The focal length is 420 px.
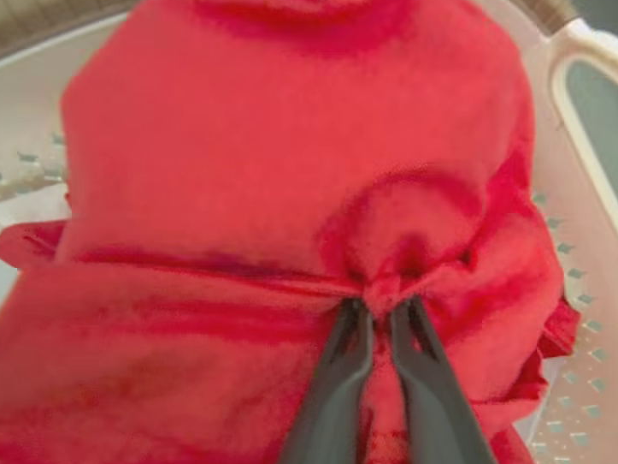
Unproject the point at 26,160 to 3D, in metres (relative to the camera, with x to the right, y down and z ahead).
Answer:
(-0.111, -0.028, 0.183)

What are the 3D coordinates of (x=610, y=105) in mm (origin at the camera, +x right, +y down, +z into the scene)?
(234, -100, 298)

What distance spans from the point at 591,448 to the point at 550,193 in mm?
100

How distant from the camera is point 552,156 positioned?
14.8cm

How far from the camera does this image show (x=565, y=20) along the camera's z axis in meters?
0.127

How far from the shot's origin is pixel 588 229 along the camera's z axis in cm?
14.5

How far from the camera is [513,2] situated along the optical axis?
135mm

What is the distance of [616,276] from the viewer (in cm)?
13.8

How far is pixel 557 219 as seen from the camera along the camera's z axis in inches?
6.10

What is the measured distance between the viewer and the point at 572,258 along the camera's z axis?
0.155m

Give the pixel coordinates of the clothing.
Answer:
[287,144]

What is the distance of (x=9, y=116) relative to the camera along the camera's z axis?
0.162 m
